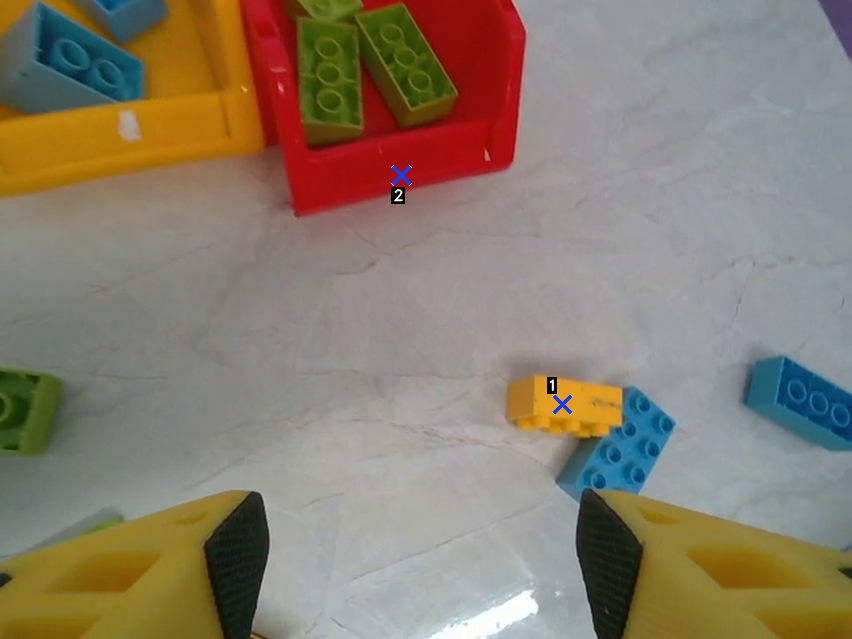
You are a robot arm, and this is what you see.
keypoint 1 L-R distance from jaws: 6.8 centimetres to the right
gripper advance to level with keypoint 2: 19.2 centimetres
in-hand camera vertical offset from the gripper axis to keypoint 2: 2.5 centimetres up
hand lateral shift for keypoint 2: 0.9 centimetres to the left
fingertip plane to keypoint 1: 13.8 centimetres
